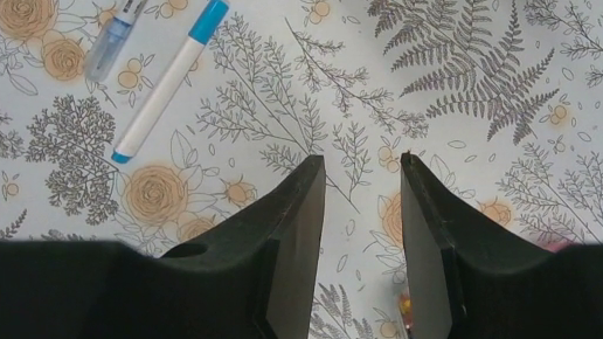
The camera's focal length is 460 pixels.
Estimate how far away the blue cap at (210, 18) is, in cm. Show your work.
True size ~ 3.0 cm
Opposite edges: (196, 39), (222, 1)
Size in pixels = sqrt((222 - 196)**2 + (39 - 1)**2) = 46 px
Distance from the camera = focal length * true size / size in pixels = 460 * 3.0 / 46 = 30.0 cm
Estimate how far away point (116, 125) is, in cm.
29.8
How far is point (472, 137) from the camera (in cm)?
31.3
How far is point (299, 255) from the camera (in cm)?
9.5
